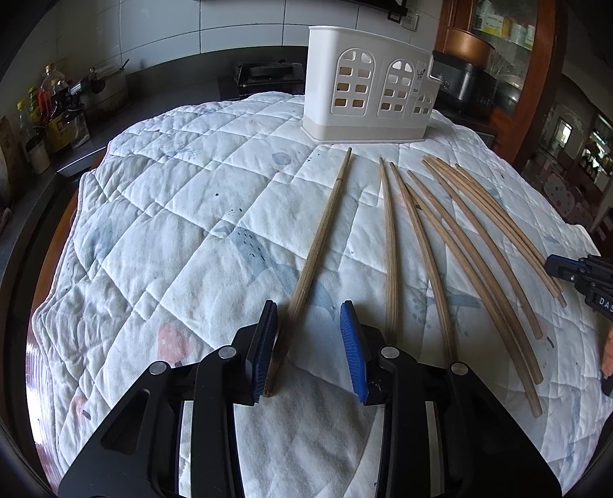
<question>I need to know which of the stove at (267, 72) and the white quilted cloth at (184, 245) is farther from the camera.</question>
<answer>stove</answer>
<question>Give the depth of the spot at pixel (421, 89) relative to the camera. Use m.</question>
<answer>0.236</answer>
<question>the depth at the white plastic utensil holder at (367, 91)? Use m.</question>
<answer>0.222</answer>
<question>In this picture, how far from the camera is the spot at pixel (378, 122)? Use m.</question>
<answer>0.260</answer>
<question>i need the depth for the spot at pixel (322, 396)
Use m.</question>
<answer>0.099</answer>
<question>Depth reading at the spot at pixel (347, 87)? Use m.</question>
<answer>0.214</answer>
